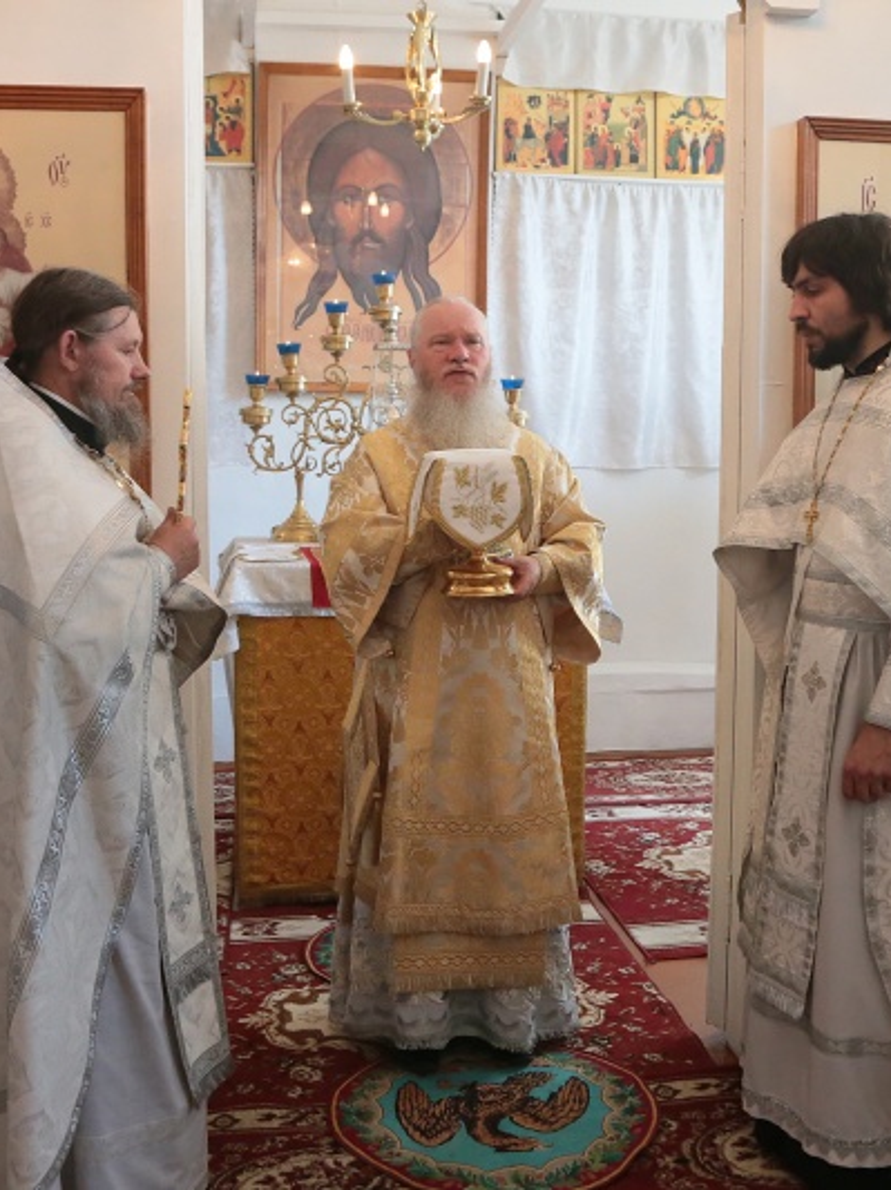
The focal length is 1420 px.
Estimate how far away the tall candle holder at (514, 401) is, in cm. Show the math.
Edges: (512, 376), (517, 426)
True size ≈ 20.6 cm
Size in pixels = √((517 - 512)² + (426 - 376)²) = 50 px
Depth = focal length · true size / size in pixels = 1420 · 20.6 / 50 = 585.0 cm
